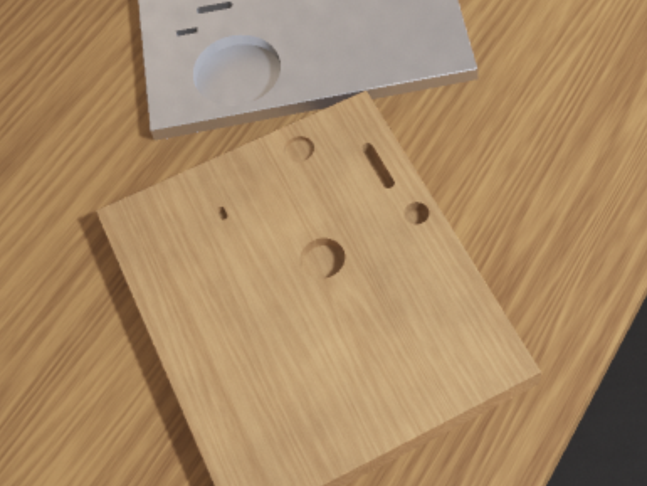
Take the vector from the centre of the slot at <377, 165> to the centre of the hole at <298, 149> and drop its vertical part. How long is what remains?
1.8 inches

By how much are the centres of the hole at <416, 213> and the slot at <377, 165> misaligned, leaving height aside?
1.5 inches

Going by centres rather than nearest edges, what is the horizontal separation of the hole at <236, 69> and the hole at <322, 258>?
5.6 inches

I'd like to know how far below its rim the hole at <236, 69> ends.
0.3 inches

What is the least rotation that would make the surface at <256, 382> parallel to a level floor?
0 degrees

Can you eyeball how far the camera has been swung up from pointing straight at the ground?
29 degrees

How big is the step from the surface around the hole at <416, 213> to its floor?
0.3 inches

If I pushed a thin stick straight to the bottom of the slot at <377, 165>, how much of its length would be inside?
0.3 inches

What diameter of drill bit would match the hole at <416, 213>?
0.5 inches

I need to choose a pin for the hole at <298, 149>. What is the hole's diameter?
0.7 inches

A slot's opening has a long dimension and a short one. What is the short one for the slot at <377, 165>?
0.3 inches

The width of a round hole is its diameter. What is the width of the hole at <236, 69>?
2.1 inches

